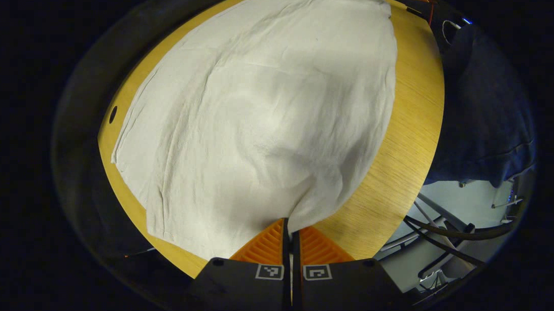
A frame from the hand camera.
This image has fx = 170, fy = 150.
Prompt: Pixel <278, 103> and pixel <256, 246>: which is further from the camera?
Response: pixel <278, 103>

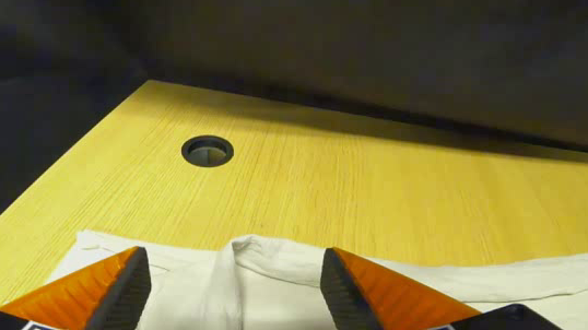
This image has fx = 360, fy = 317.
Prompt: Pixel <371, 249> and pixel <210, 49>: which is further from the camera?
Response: pixel <210, 49>

